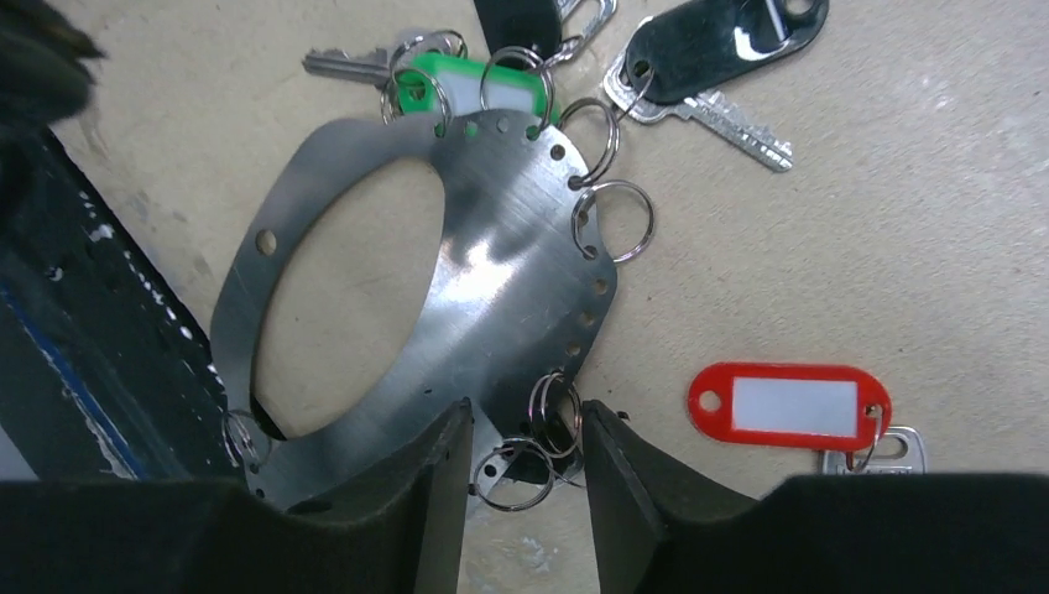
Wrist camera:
Prompt: Suppose wrapping paper unrolled sideways across the frame reached the green-tagged key at [515, 92] first and the plain silver key at [704, 108] second. Which edge, right or left, did it start at?
A: right
B: left
Response: B

Prompt: A scan reads the image's pixels row by row starting from the top. Which does it reach first, the red tag at [792, 405] or the green-tagged key at [515, 92]?
A: the green-tagged key
B: the red tag
Response: A

Prompt: If the green-tagged key at [515, 92] and the plain silver key at [704, 108] traded places, would the green-tagged key at [515, 92] then be on the right or left of the plain silver key at [704, 108] in the photo?
A: left
B: right
Response: B

